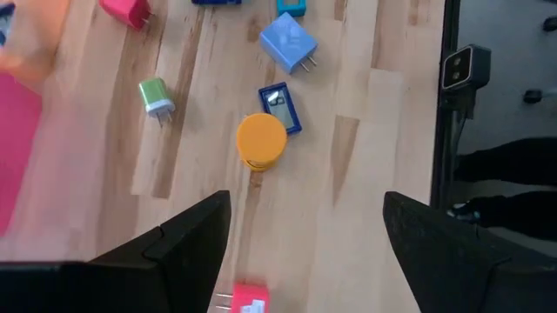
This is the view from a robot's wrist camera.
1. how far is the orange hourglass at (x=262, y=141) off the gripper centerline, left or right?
left 26 mm
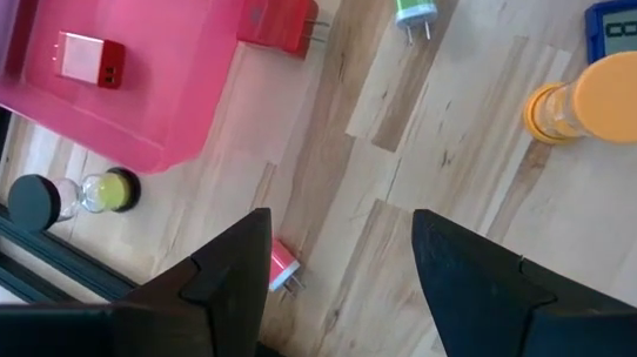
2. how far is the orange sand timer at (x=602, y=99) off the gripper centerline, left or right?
right 134 mm
